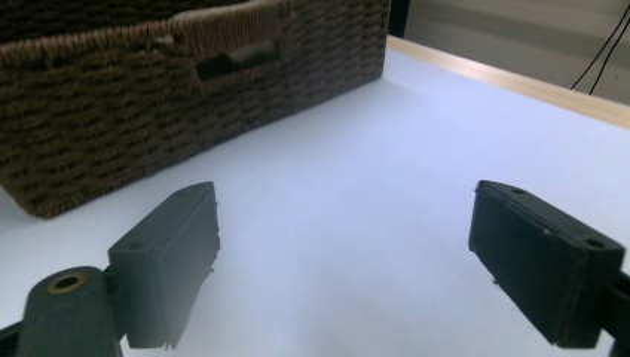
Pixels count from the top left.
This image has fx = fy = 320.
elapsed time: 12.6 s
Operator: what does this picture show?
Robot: a gripper's two dark fingers are open over a white tabletop, with a brown woven basket behind them.
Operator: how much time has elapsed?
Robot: 12.6 seconds
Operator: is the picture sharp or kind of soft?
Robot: it's a bit soft and grainy overall.
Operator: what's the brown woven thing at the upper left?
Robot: it's a wicker-style basket with a handle opening.
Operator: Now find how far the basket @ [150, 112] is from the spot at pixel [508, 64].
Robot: 147.6 cm
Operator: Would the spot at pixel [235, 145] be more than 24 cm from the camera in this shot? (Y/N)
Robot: Y
